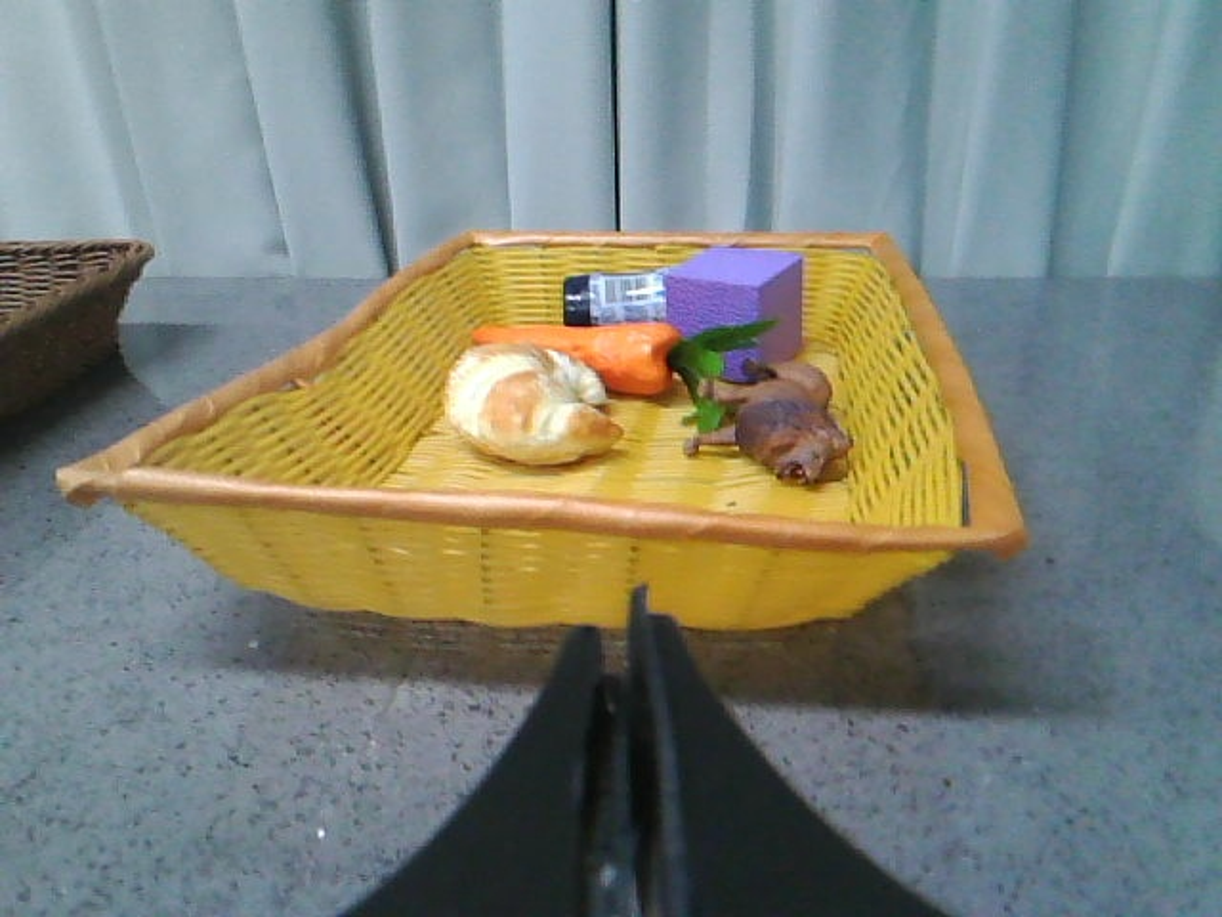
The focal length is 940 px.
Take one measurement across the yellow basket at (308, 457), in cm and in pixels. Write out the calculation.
Real size: about 29.4 cm
Edges: (138, 430), (990, 430)
Size in pixels = 990 - 138 = 852 px
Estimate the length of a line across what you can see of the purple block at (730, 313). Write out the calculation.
Real size: about 7.9 cm
Edges: (667, 313), (800, 313)
Size in pixels = 800 - 667 = 133 px
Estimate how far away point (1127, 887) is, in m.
0.240
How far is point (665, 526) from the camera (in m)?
0.260
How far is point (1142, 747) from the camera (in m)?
0.284
